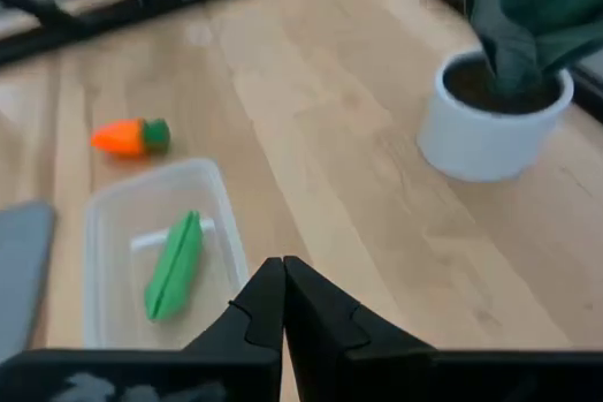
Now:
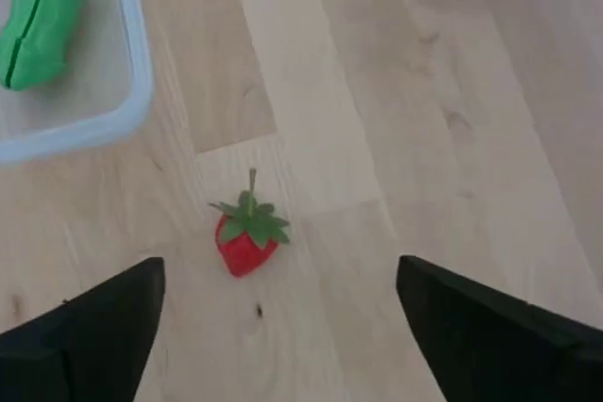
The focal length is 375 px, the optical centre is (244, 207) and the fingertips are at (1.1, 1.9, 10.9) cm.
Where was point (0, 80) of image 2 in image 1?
[148, 316]
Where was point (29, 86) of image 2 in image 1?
[160, 320]
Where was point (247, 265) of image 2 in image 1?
out of view
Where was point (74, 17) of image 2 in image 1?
[194, 266]
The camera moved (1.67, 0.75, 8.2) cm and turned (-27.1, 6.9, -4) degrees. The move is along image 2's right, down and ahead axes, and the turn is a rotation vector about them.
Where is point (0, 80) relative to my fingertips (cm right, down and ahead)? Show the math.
In image 1: (148, 316)
Lens distortion: small
Corrected for the turn = (148, 316) rotated by (27.1, -6.9, 4) degrees = (98, 127)
Shift in x = 98 − 0 = 98 px
Pixels from centre = 98 − 244 = -146 px
Depth = (focal length × move right − pixels from centre × move ahead) ÷ shift = (375 × 1.67 − (-146) × 8.2) ÷ 98 = (626.25 − (-1197.2)) ÷ 98 = 1823.45 ÷ 98 = 18.6 cm
Right of the camera = (x − centre x) × depth ÷ focal length = (0 − 244) × 18.6 ÷ 375 = -12.1 cm
Down from the camera = (y − centre y) × depth ÷ focal length = (80 − 207) × 18.6 ÷ 375 = -6.3 cm
Offset = (right, down, depth) − fingertips = (-12.1, -6.3, 18.6) − (1.1, 1.9, 10.9) = (-13.2, -8.2, 7.7) cm
Between the fingers? no
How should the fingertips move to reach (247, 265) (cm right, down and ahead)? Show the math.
In image 1: out of view, so can't triangulate
Depth by eye ≈ 18.1 cm
Right of the camera = (x − centre x) × depth ÷ focal length = (247 − 244) × 18.1 ÷ 375 = 0.1 cm
Down from the camera = (y − centre y) × depth ÷ focal length = (265 − 207) × 18.1 ÷ 375 = 2.8 cm
Offset = (right, down, depth) − fingertips = (0.1, 2.8, 18.1) − (1.1, 1.9, 10.9) = (-1.0, 0.9, 7.2) cm
Between the fingers? no
